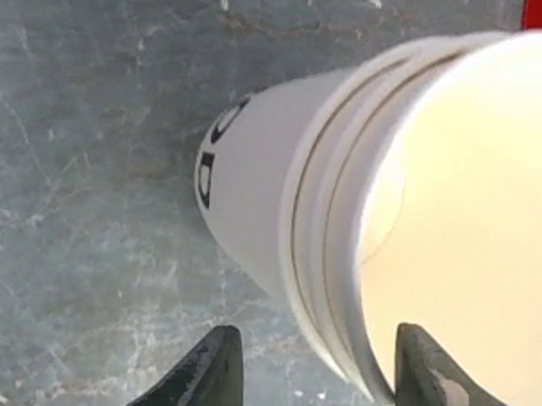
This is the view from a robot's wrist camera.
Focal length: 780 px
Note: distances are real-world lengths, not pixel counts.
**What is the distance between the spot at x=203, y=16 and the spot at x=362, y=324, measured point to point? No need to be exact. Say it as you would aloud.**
Fifteen centimetres.

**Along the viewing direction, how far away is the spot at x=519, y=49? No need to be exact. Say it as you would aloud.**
Fifteen centimetres.

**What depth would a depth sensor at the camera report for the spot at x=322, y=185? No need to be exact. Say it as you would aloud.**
Fifteen centimetres.

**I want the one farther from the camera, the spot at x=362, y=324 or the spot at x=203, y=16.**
The spot at x=203, y=16.

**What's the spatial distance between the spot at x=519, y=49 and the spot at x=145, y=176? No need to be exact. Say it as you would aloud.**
Fifteen centimetres.

